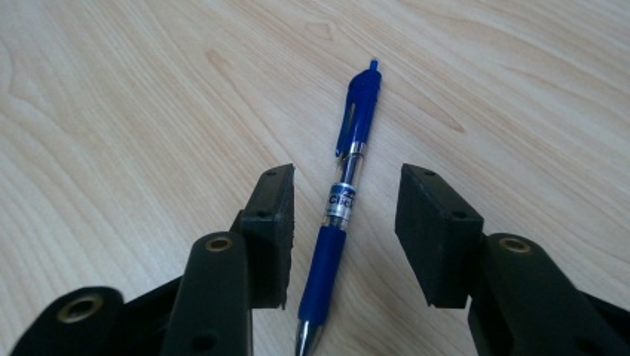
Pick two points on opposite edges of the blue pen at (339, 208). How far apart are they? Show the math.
True span ≈ 1.0 cm
Endpoints: (326, 206), (350, 211)
Apparent span = √((350 - 326)² + (211 - 206)²) = 25 px
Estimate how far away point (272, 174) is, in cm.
10.2
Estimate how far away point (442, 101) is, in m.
0.167
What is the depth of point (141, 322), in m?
0.062
